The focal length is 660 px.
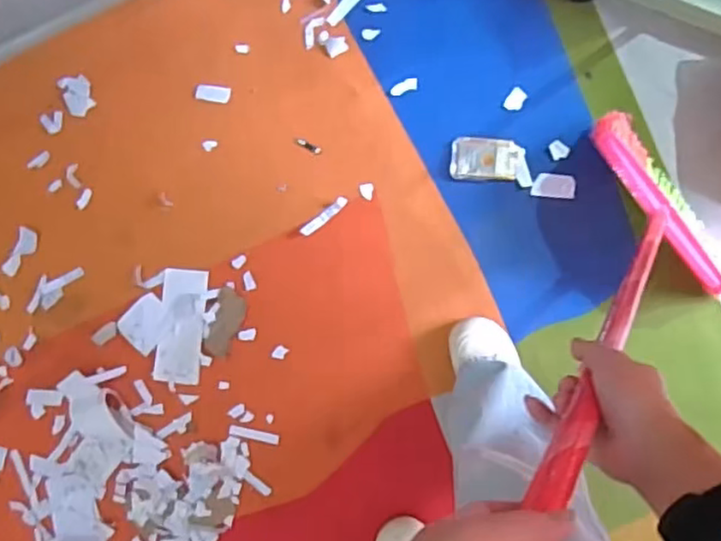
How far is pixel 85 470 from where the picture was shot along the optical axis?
118.3cm

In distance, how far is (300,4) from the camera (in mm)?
1165

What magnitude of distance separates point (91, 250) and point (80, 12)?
16.90 inches

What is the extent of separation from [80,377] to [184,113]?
508 mm

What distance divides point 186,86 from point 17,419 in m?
0.678

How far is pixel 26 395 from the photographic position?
47.64 inches

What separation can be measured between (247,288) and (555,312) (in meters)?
0.529

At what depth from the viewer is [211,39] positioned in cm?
118.4

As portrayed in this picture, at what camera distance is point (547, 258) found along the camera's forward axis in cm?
111.4

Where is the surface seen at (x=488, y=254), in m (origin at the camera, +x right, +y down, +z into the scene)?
(0.219, -0.027, 1.135)

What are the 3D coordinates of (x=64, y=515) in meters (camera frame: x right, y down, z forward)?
(-0.530, 0.439, 1.189)

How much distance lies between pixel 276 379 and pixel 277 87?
20.31 inches

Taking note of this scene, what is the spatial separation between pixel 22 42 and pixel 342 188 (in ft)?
2.142

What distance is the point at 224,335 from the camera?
1.172 meters

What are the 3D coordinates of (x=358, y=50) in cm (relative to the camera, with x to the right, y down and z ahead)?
(-0.4, -38.3, 115.8)

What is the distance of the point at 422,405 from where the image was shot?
1128 millimetres

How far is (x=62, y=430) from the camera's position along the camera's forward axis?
1.195m

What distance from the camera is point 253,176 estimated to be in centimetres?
117.4
